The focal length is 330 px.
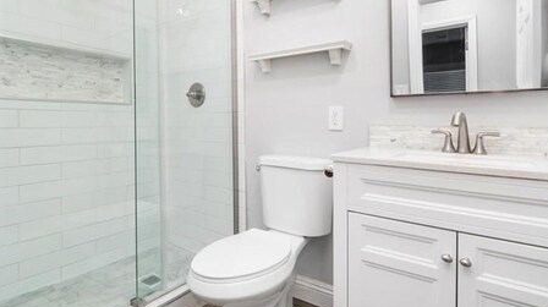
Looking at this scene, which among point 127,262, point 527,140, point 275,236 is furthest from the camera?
point 127,262

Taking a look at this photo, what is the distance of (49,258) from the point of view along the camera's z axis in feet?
5.84

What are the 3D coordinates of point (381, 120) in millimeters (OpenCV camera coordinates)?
(477, -151, 1487)

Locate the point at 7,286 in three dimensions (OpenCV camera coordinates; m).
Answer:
(-1.27, 0.63, 1.64)

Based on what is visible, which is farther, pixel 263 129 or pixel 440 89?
pixel 263 129

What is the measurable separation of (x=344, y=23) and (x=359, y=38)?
0.11 metres

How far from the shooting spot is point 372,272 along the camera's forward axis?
1142mm

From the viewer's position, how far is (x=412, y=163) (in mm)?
1026

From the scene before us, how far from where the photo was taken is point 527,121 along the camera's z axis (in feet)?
3.94

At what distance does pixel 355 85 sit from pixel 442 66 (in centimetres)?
37

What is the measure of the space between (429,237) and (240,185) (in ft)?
3.87

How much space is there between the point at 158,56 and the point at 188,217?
0.88 metres

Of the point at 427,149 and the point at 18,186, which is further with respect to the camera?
the point at 18,186

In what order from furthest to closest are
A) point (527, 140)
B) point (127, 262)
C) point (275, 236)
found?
point (127, 262)
point (275, 236)
point (527, 140)

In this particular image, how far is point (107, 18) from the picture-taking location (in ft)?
6.33

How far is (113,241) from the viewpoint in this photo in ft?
6.40

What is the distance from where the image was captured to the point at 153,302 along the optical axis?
155cm

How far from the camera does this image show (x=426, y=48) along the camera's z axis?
53.3 inches

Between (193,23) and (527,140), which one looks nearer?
(527,140)

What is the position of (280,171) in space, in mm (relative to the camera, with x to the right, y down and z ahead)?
(31, 80, 1553)

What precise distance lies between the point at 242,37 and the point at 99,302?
152cm

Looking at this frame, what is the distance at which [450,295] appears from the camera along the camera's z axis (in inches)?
39.8

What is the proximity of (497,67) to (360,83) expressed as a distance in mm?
525
